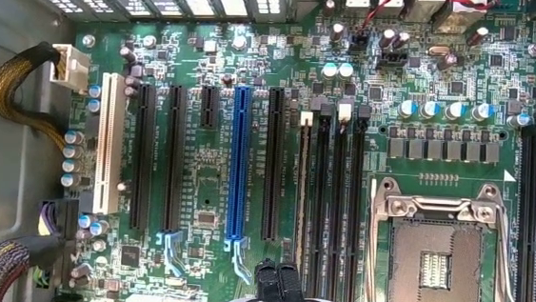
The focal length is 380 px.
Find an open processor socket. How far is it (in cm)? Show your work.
Location: (437, 261)
Endpoints: (365, 258), (508, 266)
Apparent size = √((508 - 365)² + (266 - 258)²) = 143 px
True size ≈ 7.7 cm
Distance = focal length × true size / apparent size = 380 × 7.7 / 143 = 20.5 cm
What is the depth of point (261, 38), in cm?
23.2
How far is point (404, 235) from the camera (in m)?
0.214
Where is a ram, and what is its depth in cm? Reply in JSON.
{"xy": [304, 186], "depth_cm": 22.3}
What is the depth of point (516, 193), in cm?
21.0
